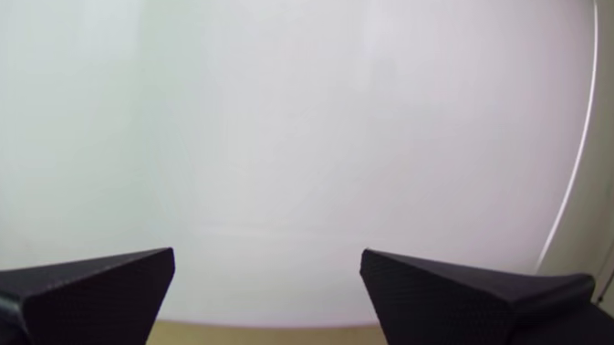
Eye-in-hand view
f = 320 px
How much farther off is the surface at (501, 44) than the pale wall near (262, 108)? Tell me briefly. Something like 92 mm.
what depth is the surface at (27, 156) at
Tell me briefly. 422 mm.
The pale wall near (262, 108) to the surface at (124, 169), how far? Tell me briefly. Estimated: 268 mm.
